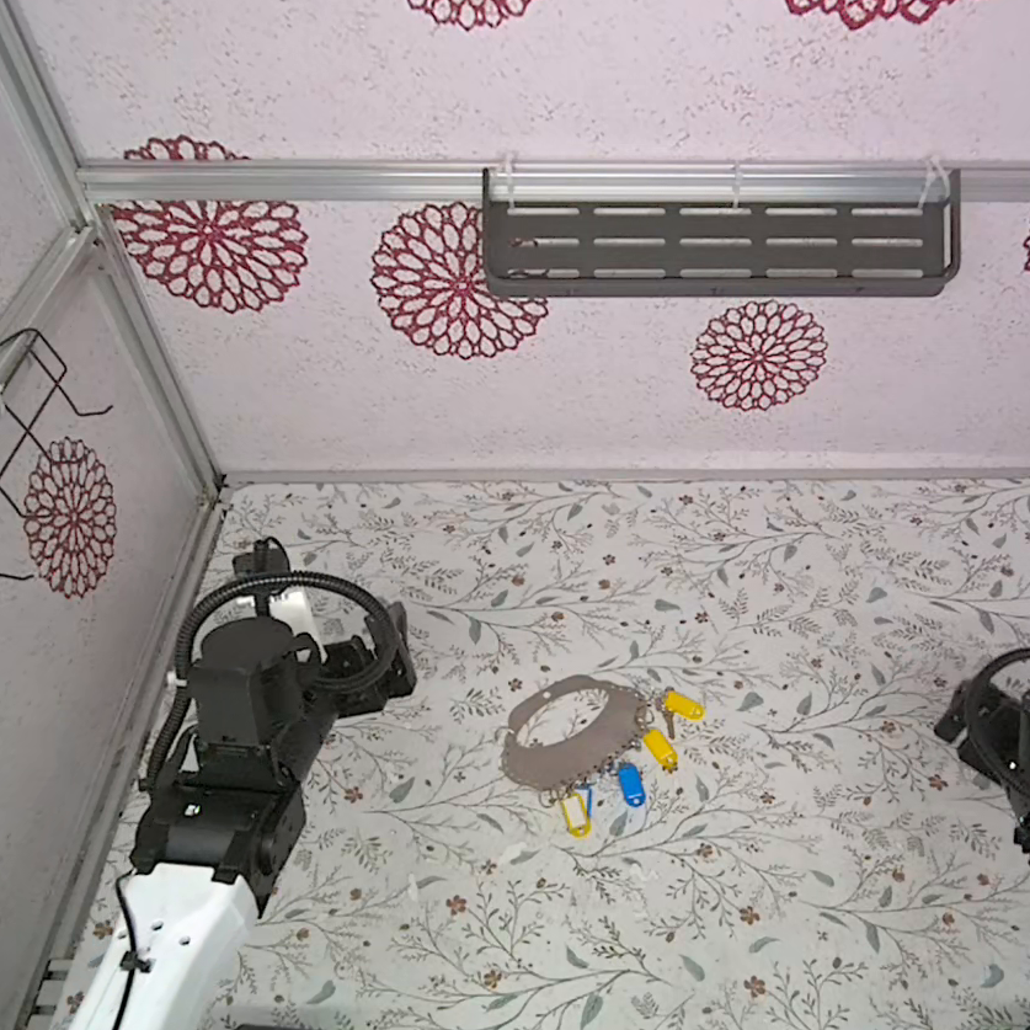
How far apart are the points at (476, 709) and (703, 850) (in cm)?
28.7
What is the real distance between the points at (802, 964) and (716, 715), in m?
0.268
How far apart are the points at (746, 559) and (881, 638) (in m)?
0.191
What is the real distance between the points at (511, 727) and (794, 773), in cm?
30.5
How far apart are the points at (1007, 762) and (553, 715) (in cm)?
46.7
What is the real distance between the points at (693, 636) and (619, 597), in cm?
10.3
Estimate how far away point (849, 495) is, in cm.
122.5
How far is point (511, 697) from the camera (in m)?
1.025
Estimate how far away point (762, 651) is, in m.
1.072
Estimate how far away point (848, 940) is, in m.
0.857
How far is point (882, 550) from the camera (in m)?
1.161
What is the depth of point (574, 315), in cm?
110.4
